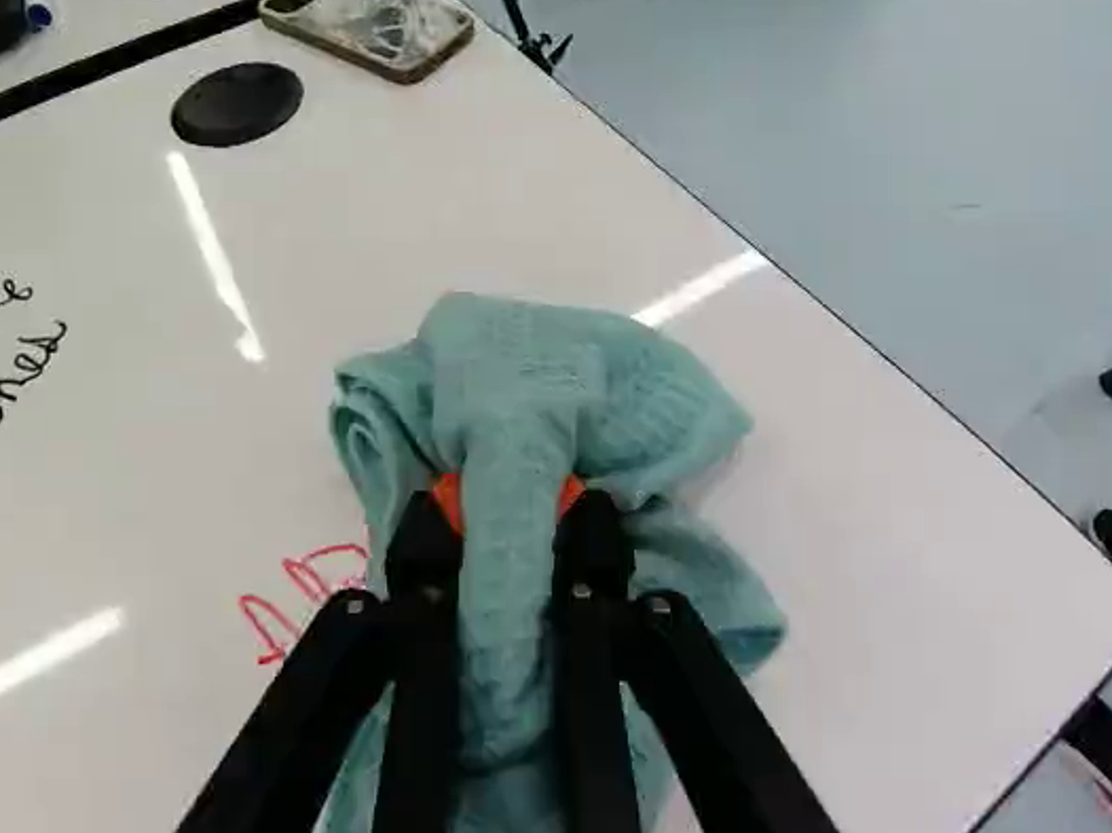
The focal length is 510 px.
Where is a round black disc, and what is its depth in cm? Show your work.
Location: (237, 104)
Edges: (172, 126), (300, 83)
Span in the image = sqrt((300 - 172)^2 + (126 - 83)^2) = 135 px
Actual span: about 9.0 cm
Depth = focal length * actual span / span in the image = 510 * 9.0 / 135 = 34.0 cm
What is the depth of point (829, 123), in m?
1.48
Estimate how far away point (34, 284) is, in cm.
27.7
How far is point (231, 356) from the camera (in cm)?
24.9
